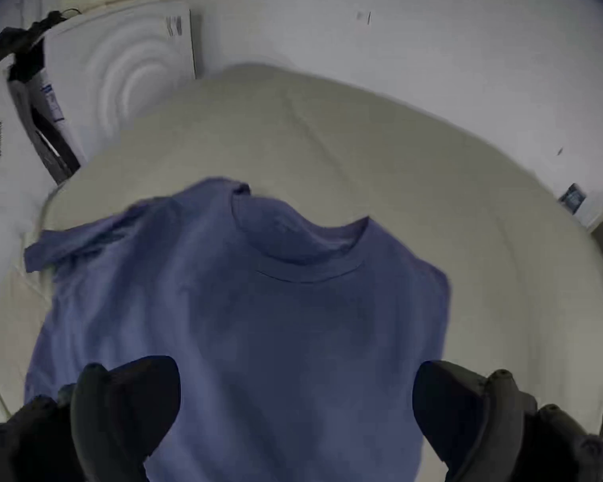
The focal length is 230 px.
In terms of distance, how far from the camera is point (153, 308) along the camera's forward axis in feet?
0.539

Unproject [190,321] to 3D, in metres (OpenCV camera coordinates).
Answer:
(-0.091, 0.064, 0.161)

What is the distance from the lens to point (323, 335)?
0.172 m

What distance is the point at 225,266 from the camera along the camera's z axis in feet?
0.637

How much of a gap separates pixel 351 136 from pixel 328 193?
0.176 meters

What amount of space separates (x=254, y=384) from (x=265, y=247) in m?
0.122

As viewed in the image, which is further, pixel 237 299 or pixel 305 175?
pixel 305 175

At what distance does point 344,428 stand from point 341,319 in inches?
3.69

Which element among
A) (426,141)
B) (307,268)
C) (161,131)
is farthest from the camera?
(426,141)

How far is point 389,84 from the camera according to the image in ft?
2.166

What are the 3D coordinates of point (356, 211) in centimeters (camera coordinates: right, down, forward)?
(6.8, -3.8, 27.7)

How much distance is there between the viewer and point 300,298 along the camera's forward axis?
191mm

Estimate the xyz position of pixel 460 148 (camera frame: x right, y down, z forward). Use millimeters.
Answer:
(428, -259, 481)

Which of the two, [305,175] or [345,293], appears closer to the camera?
[345,293]

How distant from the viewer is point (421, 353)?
174mm

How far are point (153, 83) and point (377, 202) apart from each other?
775 millimetres

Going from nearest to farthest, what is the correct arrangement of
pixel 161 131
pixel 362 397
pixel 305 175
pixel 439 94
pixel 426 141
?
1. pixel 362 397
2. pixel 305 175
3. pixel 161 131
4. pixel 426 141
5. pixel 439 94

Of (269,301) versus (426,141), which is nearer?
(269,301)

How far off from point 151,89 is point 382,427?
3.055 ft

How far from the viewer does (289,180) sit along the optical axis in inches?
11.55

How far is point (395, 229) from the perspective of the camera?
26.9 cm

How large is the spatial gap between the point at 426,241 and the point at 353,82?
2.392 ft

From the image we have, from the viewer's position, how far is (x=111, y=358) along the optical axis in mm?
140
